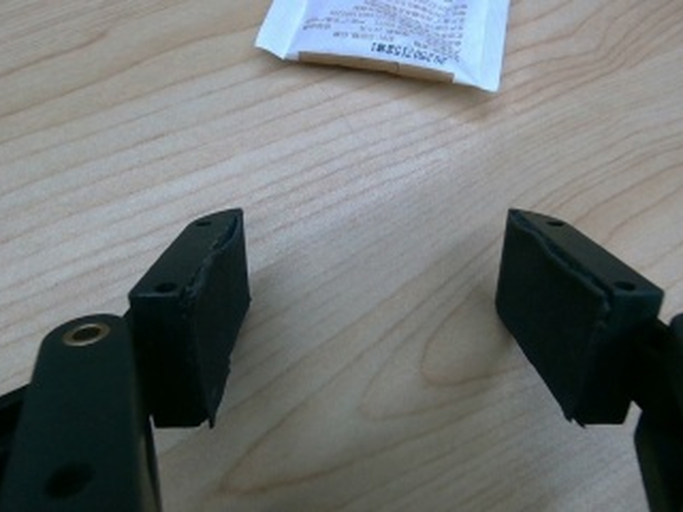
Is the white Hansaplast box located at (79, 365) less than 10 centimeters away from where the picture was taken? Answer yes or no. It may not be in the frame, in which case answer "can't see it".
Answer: can't see it
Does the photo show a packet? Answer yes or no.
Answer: yes
